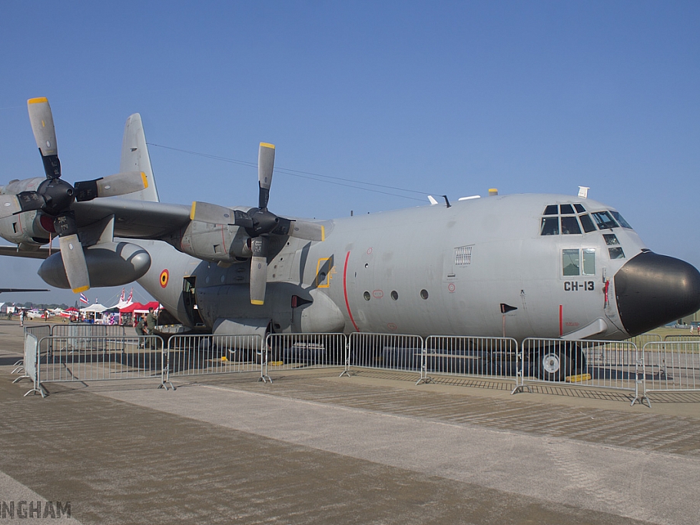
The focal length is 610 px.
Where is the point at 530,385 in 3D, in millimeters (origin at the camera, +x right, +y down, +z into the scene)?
(3685, 2513, 12484)

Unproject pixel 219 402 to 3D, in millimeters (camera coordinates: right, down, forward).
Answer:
(-2110, 2259, 9752)

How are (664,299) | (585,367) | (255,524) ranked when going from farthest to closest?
1. (585,367)
2. (664,299)
3. (255,524)

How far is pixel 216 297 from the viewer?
1821 cm

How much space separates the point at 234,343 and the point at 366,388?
593 centimetres

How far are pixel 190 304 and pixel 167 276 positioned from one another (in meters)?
1.63

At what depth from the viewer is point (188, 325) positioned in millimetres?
21268

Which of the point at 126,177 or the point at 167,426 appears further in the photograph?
the point at 126,177

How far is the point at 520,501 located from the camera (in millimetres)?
4848

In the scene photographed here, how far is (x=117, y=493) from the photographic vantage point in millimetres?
4857

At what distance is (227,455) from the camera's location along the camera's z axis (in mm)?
6208

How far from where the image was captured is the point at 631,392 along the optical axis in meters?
11.5

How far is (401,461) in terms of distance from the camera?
6083 millimetres

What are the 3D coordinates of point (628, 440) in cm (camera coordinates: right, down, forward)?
(325, 208, 717)

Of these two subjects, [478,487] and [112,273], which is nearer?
[478,487]

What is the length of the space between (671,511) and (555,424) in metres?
3.59

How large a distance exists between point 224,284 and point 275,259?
194 centimetres

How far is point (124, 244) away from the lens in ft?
50.5

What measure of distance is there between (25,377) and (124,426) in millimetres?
6079

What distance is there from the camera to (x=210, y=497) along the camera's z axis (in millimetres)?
4796

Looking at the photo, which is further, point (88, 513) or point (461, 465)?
point (461, 465)

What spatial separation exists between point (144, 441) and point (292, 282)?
33.4 feet

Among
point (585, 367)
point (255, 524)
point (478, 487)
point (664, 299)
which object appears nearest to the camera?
point (255, 524)
